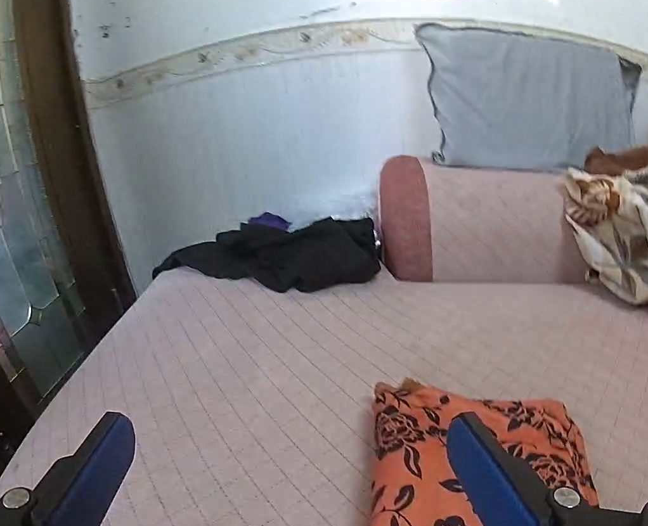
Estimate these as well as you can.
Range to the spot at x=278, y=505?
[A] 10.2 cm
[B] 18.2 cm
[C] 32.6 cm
C
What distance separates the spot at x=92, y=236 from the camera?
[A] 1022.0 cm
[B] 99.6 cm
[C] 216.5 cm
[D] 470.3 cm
B
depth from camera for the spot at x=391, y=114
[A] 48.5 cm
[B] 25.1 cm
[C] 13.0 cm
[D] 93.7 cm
D
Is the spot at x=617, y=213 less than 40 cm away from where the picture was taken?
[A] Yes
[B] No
B
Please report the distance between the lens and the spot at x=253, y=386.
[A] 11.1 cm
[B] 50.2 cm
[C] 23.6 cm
B
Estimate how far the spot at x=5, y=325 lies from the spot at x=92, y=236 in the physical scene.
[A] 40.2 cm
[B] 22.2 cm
A
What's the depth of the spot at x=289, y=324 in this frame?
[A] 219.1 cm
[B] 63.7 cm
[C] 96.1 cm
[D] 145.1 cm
B
